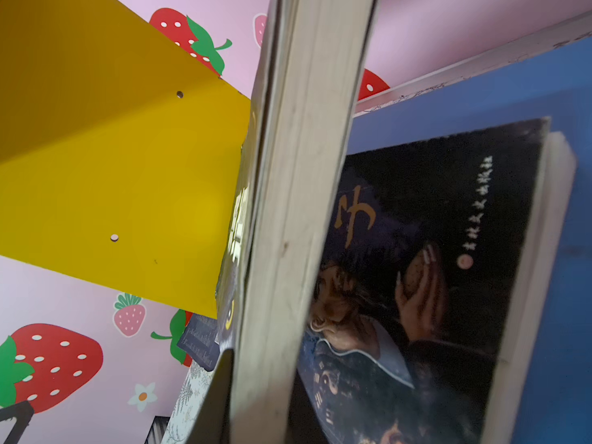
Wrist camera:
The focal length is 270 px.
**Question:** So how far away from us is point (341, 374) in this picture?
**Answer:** About 14.1 cm from the camera.

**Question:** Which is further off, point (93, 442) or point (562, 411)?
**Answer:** point (93, 442)

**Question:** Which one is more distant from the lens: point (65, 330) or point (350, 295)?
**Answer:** Point (65, 330), it's more distant.

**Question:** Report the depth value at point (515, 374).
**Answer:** Roughly 10.3 cm from the viewpoint.

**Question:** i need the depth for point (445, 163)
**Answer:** About 13.6 cm.

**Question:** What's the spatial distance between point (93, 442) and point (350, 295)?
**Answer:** Straight line: 74.5 cm.

